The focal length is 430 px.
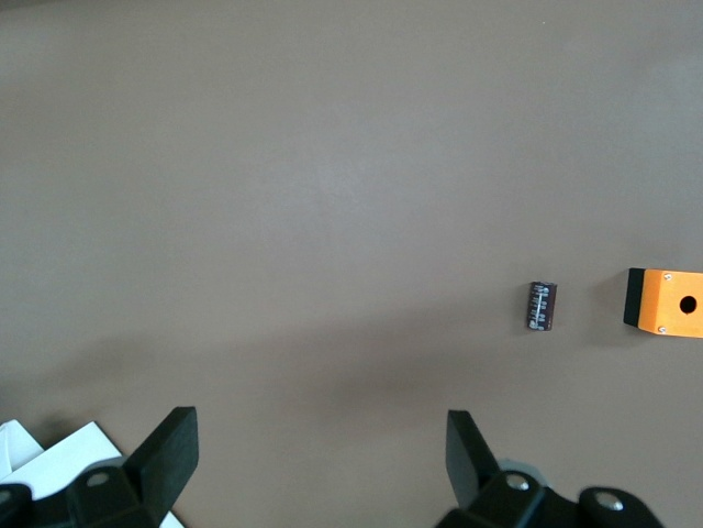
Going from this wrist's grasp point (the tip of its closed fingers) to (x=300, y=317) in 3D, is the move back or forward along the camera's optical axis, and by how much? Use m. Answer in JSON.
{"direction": "forward", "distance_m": 0.412}

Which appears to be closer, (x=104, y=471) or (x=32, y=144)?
(x=104, y=471)

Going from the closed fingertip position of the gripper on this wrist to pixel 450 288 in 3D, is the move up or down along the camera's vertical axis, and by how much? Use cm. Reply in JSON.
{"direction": "up", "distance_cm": 2.9}

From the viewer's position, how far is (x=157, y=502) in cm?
12.1

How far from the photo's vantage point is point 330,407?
22.98 inches

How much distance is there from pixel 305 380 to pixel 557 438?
354 mm

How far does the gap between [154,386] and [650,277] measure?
66.7 centimetres

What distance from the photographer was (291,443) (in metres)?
0.589

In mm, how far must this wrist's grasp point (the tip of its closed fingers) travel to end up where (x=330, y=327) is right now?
414

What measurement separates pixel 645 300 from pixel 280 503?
0.555 m

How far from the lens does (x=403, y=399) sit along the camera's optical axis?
0.580 metres

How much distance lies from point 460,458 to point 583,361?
526 millimetres

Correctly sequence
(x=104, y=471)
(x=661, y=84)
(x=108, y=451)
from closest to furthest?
(x=104, y=471)
(x=661, y=84)
(x=108, y=451)

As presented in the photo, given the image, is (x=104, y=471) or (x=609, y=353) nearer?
(x=104, y=471)

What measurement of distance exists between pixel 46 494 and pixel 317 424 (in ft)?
1.051

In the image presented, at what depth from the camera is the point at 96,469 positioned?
0.367 ft

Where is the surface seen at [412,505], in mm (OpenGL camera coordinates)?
(81, -335, -591)

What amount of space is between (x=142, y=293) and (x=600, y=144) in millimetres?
642

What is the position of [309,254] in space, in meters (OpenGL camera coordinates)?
(-0.060, 0.015, -0.570)

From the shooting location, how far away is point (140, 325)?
0.582 meters

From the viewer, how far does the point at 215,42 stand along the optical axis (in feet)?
1.816

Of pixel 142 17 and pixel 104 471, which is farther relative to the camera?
pixel 142 17

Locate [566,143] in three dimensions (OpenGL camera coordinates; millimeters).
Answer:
(277, 159, -551)

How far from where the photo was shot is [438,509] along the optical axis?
0.590m

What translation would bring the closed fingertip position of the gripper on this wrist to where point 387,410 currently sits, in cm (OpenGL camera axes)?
(5.6, -13.9, -41.8)

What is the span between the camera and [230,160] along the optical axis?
0.564 meters

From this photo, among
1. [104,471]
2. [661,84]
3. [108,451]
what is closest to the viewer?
[104,471]
